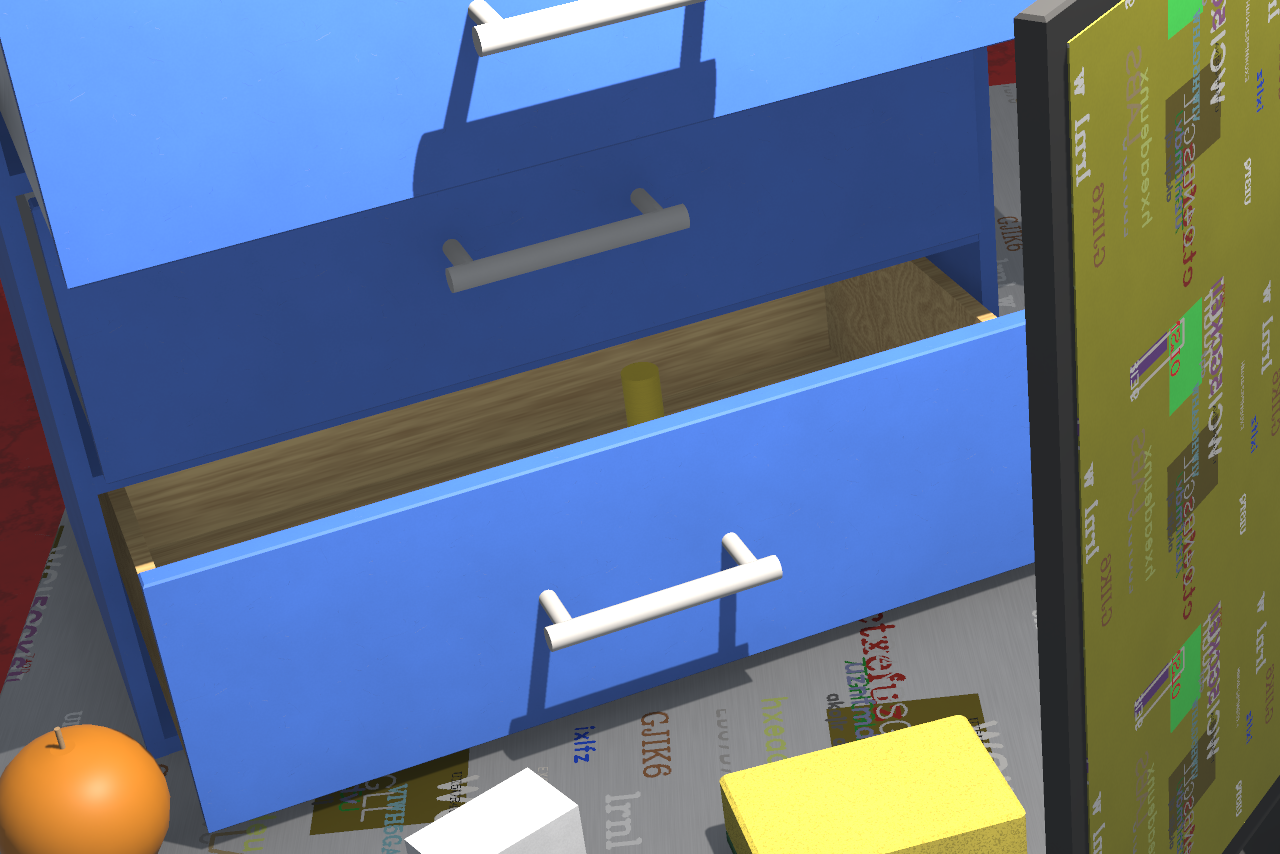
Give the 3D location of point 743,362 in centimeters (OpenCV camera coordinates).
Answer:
(5.7, -3.6, 131.7)

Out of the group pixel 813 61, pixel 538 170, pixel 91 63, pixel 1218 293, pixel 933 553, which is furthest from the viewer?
pixel 933 553

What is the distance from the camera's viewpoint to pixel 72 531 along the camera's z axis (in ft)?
4.208

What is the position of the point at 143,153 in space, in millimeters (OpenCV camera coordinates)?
(-175, -96, 841)

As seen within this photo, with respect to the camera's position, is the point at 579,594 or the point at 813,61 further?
the point at 579,594

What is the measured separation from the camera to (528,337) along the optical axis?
41.68 inches

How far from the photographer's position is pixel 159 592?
3.185 ft

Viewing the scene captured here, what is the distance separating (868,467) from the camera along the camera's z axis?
1.074 m

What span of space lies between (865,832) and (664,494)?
0.588 feet

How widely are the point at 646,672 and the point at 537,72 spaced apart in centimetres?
31.6

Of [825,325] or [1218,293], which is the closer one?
[1218,293]

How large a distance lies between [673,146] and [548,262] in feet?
0.275

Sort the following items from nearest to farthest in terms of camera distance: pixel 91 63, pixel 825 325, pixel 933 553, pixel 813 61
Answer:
1. pixel 91 63
2. pixel 813 61
3. pixel 933 553
4. pixel 825 325

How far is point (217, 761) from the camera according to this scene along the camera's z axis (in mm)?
1018

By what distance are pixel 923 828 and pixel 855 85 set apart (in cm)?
33.2

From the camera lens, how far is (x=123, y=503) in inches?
42.28

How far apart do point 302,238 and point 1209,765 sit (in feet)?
1.520

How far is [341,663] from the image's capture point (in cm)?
101.8

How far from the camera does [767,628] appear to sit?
109.4 centimetres

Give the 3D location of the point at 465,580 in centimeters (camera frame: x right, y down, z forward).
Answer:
(-7.5, 6.6, 102.2)

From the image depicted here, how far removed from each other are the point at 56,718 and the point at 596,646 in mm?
272

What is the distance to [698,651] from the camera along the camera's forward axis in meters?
1.086
